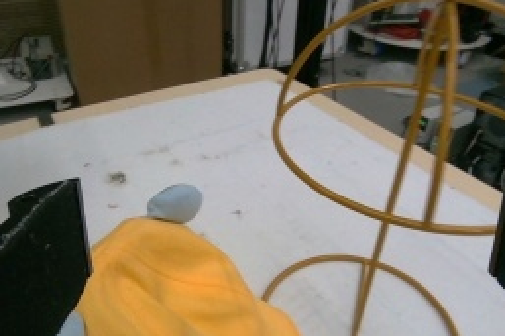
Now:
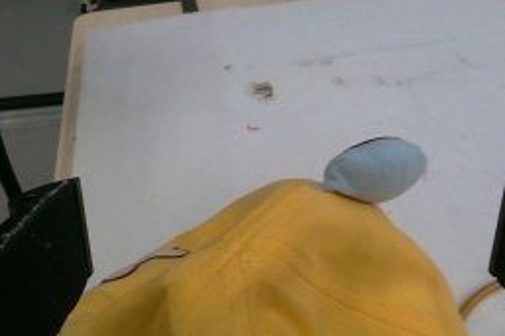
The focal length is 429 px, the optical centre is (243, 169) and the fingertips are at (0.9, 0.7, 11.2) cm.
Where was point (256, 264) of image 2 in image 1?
[112, 254]
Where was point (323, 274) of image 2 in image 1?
[153, 259]
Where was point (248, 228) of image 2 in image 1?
[106, 239]
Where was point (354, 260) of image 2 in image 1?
[171, 251]
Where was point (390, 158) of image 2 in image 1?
[180, 194]
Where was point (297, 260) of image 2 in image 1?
[136, 252]
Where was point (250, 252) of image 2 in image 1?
[108, 249]
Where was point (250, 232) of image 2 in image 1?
[108, 241]
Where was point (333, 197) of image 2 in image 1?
[154, 221]
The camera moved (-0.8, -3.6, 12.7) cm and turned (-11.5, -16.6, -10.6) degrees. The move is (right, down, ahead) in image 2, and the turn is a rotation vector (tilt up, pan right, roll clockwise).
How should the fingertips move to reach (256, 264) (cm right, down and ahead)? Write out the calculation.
Match in image 1: (112, 254)
Lens distortion: small
With the camera's turn undone = (112, 254) rotated by (11.5, 16.6, 10.6) degrees = (236, 152)
Disparity in y = 152 − 264 = -112 px
Pixels from centre = 152 − 169 = -17 px
Depth = (focal length × move down − pixels from centre × move ahead) ÷ disparity = (429 × (-3.6) − (-17) × 12.7) ÷ (-112) = (-1544.4 − (-215.9)) ÷ (-112) = -1328.5 ÷ (-112) = 11.9 cm
Right of the camera = (x − centre x) × depth ÷ focal length = (256 − 243) × 11.9 ÷ 429 = 0.4 cm
Down from the camera = (y − centre y) × depth ÷ focal length = (264 − 169) × 11.9 ÷ 429 = 2.6 cm
From the fingertips = (right, down, depth) − fingertips = (0.4, 2.6, 11.9) − (0.9, 0.7, 11.2) = (-0.5, 1.9, 0.7) cm
Is that point where the fingertips would close? no
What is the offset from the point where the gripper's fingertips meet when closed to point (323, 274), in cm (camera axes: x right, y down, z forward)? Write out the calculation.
Match in image 1: (153, 259)
Lens distortion: small
With the camera's turn undone = (153, 259) rotated by (11.5, 16.6, 10.6) degrees = (272, 165)
Disparity in y = 165 − 274 = -109 px
Pixels from centre = 165 − 169 = -4 px
Depth = (focal length × move down − pixels from centre × move ahead) ÷ disparity = (429 × (-3.6) − (-4) × 12.7) ÷ (-109) = (-1544.4 − (-50.8)) ÷ (-109) = -1493.6 ÷ (-109) = 13.7 cm
Right of the camera = (x − centre x) × depth ÷ focal length = (323 − 243) × 13.7 ÷ 429 = 2.6 cm
Down from the camera = (y − centre y) × depth ÷ focal length = (274 − 169) × 13.7 ÷ 429 = 3.4 cm
From the fingertips = (right, down, depth) − fingertips = (2.6, 3.4, 13.7) − (0.9, 0.7, 11.2) = (1.7, 2.7, 2.5) cm
Is that point where the fingertips would close? no
